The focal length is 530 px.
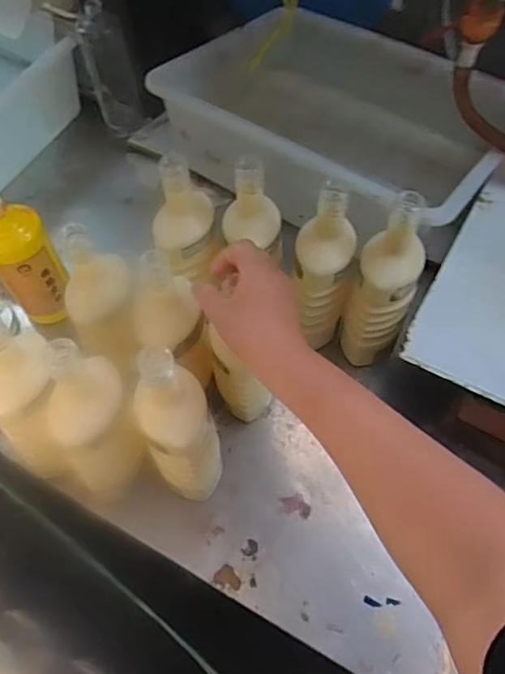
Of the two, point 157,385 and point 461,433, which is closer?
point 157,385

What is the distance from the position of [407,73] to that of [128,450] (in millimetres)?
763

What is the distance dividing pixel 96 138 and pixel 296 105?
1.339 feet

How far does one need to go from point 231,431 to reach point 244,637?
64.0 centimetres

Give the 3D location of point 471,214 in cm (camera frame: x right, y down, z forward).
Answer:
(28.7, -16.1, 69.2)

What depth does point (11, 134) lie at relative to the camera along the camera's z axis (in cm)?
86.3

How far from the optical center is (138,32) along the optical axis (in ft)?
2.683

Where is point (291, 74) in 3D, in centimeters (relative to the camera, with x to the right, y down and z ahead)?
(6.8, -46.0, 92.3)

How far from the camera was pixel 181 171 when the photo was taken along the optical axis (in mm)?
570

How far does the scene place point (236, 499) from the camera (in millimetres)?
627

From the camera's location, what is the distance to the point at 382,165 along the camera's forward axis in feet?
2.882

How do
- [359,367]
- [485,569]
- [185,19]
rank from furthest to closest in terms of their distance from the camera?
1. [185,19]
2. [359,367]
3. [485,569]

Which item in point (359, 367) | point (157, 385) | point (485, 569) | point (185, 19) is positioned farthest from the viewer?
point (185, 19)

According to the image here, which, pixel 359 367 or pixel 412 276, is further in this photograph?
pixel 359 367

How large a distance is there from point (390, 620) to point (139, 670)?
0.632 m

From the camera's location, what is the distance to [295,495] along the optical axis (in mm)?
629

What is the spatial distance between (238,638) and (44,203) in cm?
93.4

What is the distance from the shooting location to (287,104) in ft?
3.049

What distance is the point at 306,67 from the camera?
3.015ft

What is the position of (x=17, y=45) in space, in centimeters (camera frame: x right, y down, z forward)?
(-43.1, -53.5, 96.4)

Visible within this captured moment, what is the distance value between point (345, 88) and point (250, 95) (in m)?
0.167

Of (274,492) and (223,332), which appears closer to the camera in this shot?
(223,332)

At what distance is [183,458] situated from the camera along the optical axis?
0.512m
